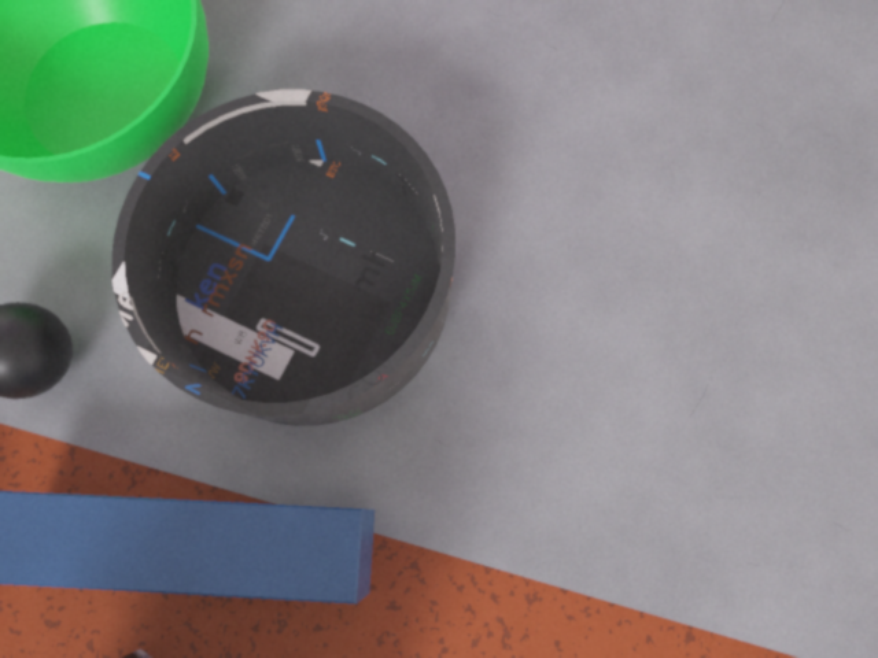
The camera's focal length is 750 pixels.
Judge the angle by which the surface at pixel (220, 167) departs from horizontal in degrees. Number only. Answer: 87
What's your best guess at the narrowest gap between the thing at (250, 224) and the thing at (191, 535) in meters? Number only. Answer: 0.029
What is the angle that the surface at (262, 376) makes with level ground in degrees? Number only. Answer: 0
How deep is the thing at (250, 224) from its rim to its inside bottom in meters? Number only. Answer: 0.045
